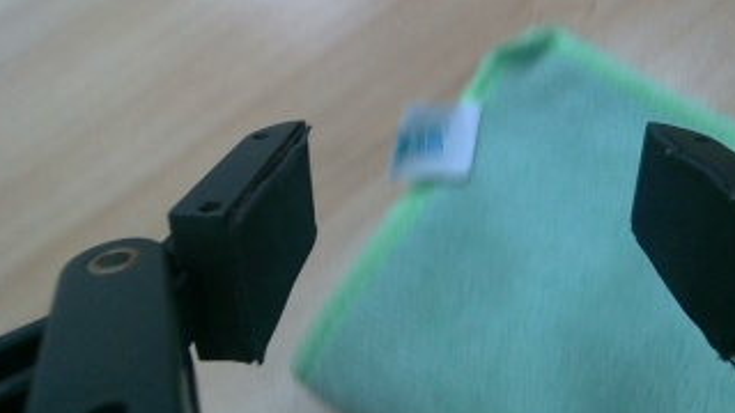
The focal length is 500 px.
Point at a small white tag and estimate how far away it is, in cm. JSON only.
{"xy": [437, 127], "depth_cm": 16.6}
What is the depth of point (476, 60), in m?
0.176
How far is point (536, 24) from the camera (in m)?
0.181
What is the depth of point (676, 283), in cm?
9.1
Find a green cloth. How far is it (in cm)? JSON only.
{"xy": [506, 329], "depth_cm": 13.8}
